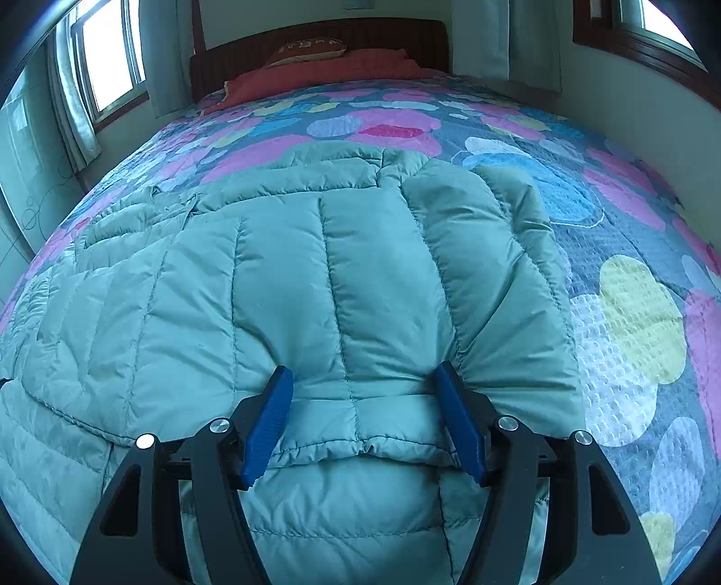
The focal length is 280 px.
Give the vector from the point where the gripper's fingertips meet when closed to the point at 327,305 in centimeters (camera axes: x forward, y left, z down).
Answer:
(-1.0, 1.7, -3.5)

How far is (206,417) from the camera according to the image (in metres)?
0.093

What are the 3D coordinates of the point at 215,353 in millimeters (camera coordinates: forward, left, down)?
(114, 69, 24)

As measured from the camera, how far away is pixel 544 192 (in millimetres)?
208

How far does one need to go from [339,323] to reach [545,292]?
0.094m

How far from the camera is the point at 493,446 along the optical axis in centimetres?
6.6

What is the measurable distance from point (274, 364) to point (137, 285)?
4.66 inches

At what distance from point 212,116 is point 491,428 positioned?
3.721 feet

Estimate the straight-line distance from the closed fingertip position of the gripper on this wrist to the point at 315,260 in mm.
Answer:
62

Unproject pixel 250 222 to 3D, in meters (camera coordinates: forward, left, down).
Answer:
(0.168, 0.076, -0.053)

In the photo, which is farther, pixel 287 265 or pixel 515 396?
pixel 287 265

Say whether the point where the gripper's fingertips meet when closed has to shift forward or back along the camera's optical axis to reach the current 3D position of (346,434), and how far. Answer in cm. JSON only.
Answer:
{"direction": "back", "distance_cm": 4.0}

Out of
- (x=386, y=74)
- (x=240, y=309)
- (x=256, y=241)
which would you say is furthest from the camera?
(x=386, y=74)

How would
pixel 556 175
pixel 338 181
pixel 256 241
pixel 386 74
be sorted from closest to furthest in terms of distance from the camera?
pixel 256 241, pixel 338 181, pixel 556 175, pixel 386 74

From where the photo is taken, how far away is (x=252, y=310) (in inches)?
4.91

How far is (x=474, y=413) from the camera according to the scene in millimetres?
76

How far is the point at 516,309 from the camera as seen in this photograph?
10.6 cm

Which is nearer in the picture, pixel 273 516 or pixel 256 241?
pixel 273 516

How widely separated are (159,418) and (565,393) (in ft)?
0.558

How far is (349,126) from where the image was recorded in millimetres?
339

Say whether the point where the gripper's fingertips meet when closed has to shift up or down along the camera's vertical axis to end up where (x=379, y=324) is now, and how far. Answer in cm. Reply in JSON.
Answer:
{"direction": "up", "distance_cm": 2.7}

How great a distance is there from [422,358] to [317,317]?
0.154 ft

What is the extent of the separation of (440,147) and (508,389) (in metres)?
0.283

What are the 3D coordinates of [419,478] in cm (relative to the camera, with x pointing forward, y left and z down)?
(7.8, -1.9, 6.0)

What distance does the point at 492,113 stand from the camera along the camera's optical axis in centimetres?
42.6

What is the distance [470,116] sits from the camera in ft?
1.259

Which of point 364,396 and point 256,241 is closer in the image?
point 364,396
